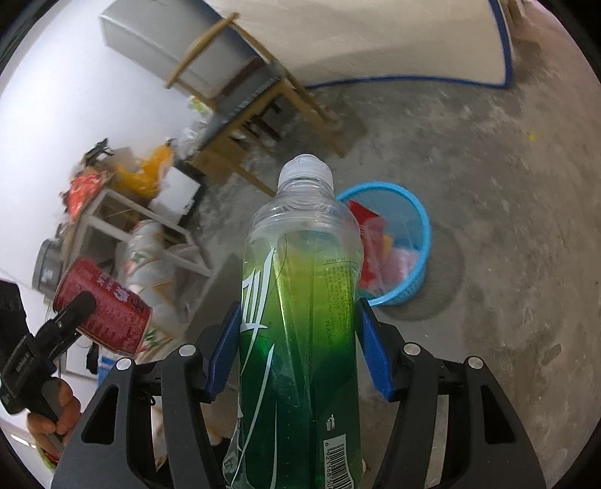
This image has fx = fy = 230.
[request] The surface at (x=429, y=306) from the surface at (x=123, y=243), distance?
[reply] About 1.685 m
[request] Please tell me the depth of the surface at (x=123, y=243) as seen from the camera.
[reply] About 1.239 m
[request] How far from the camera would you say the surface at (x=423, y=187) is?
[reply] About 0.584 m
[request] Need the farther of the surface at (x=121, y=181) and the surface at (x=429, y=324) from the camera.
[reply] The surface at (x=121, y=181)
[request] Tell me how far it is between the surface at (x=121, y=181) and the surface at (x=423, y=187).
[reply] About 1.884 m
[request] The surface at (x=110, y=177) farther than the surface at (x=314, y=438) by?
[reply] About 1.183 m
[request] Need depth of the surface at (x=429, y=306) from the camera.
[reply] About 0.468 m
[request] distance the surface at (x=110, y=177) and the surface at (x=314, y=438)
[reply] About 1.939 m
